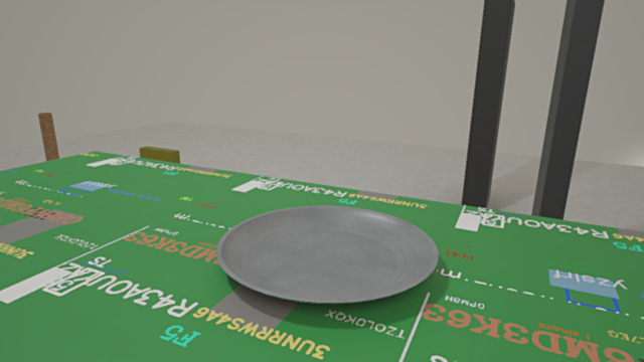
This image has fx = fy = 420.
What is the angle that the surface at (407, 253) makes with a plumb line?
67 deg
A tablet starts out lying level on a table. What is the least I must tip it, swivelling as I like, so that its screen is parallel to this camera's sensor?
74 deg
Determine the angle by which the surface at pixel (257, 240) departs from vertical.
67 deg
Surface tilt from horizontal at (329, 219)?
26 deg
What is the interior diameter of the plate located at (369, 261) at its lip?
21.3 cm
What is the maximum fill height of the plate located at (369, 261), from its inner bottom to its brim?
1.8 cm
